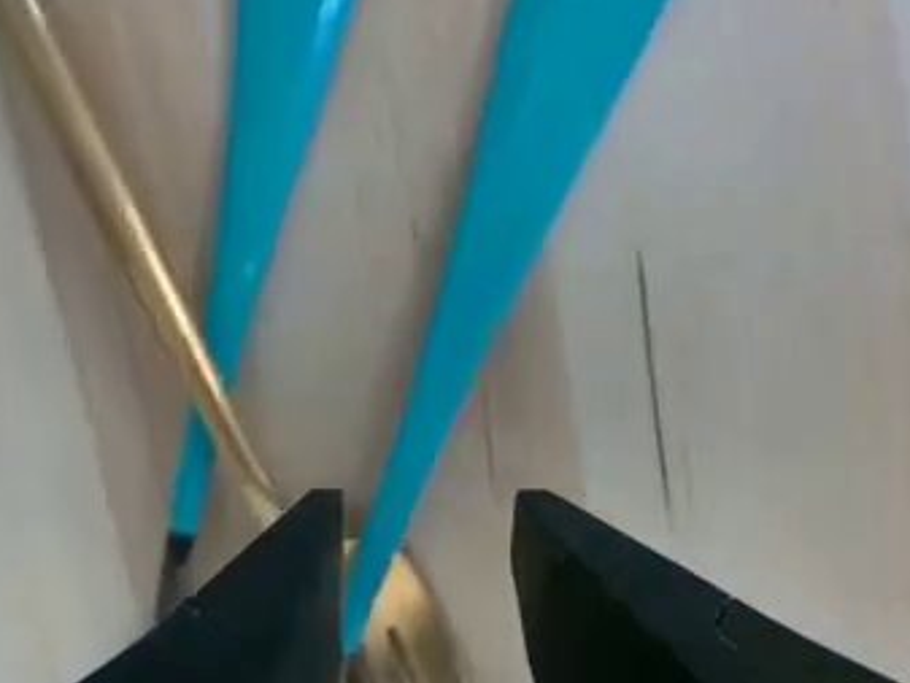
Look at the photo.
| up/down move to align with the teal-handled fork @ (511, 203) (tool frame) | up 3.7 cm |
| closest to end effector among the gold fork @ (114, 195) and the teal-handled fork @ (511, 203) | teal-handled fork |
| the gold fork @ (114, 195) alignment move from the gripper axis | left 4.8 cm / up 3.6 cm |
